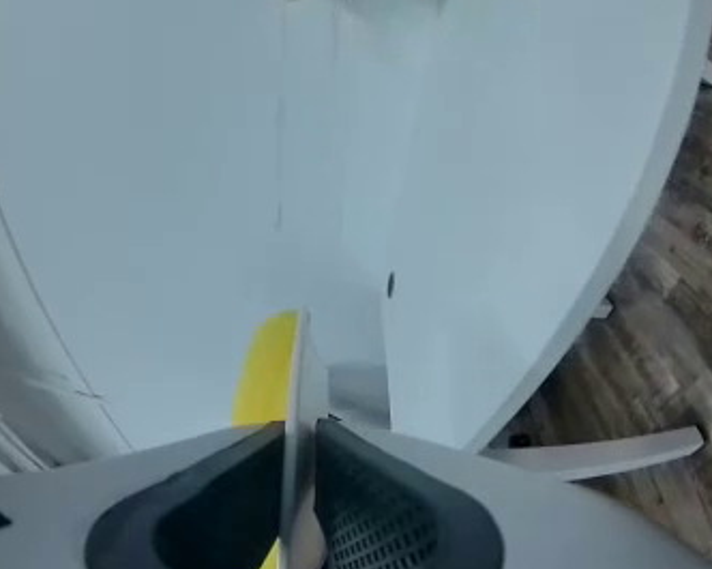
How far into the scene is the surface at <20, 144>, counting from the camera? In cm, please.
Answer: I'd say 65.6 centimeters.
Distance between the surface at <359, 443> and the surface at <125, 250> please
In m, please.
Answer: It's about 1.124 meters.
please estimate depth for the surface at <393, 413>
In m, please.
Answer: About 0.663 meters.
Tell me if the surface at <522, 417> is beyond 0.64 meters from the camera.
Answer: yes
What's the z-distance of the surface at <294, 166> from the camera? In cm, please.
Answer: 77.0 centimeters or so.
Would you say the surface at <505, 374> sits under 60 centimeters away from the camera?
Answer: yes
